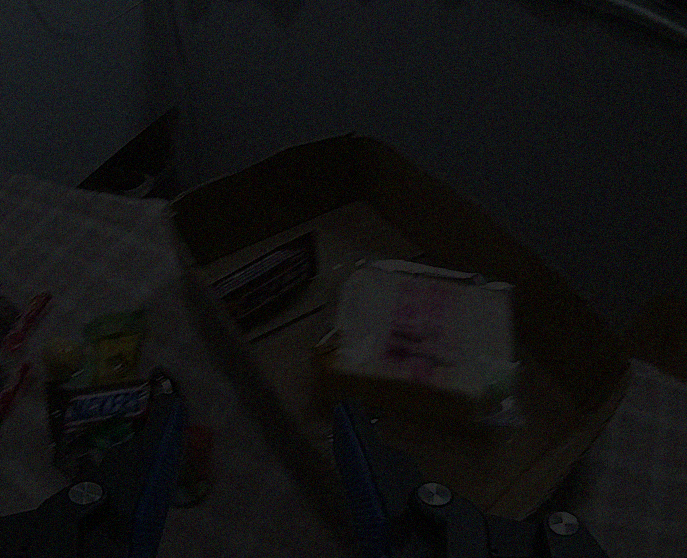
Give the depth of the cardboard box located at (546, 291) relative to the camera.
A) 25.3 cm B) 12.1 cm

A)

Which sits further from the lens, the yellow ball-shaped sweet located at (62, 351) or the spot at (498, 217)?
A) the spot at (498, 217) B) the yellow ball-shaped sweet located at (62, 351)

A)

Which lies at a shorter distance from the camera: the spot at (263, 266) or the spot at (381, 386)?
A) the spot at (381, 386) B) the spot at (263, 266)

A)

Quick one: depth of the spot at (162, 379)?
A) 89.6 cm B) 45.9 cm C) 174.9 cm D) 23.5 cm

D)

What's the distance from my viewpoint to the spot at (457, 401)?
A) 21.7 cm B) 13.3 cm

A)

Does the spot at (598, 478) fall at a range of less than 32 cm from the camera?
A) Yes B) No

A)

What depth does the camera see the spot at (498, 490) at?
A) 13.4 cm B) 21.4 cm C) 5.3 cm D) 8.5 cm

B)

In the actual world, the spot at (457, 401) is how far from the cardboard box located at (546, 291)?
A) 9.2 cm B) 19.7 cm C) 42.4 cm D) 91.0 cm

A)

